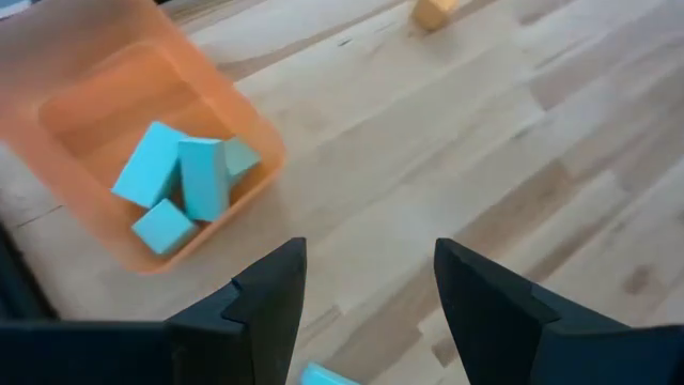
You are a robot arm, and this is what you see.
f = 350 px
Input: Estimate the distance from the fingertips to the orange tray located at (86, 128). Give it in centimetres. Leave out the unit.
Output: 28.4
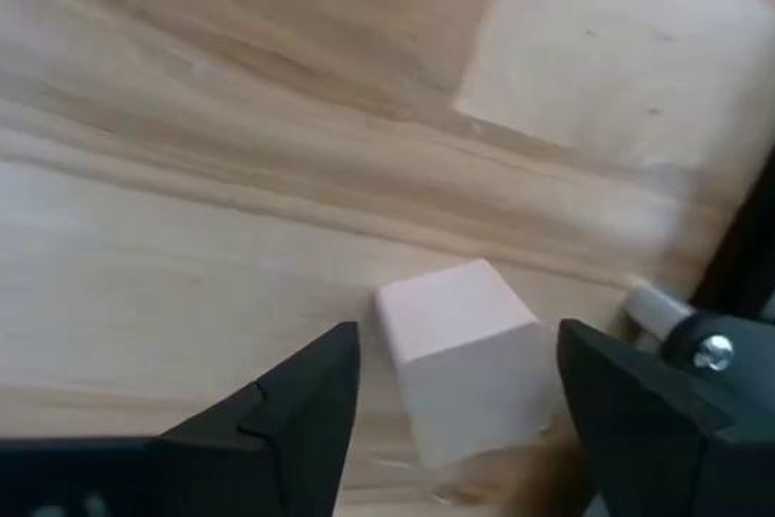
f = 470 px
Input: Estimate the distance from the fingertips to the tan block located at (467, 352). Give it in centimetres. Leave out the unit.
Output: 1.7
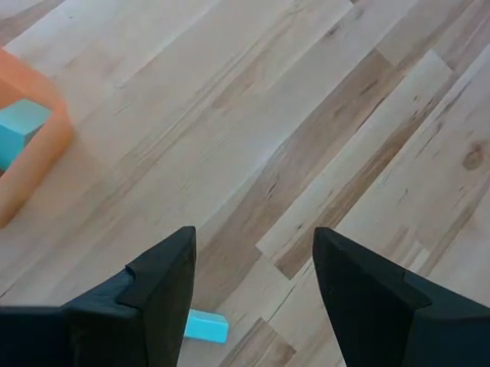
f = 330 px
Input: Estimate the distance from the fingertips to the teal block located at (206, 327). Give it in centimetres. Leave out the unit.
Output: 16.2
